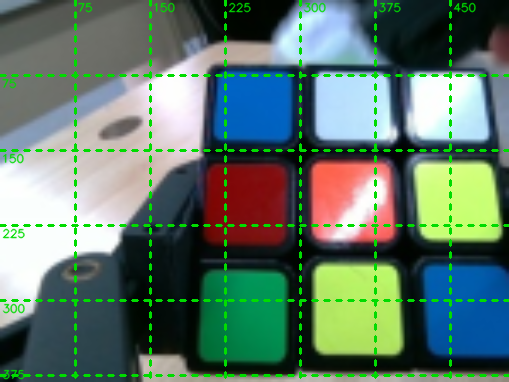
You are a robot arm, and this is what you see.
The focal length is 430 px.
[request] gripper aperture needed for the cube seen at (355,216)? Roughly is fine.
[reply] ~6 centimeters
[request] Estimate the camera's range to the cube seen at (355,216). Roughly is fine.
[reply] ~8 centimeters
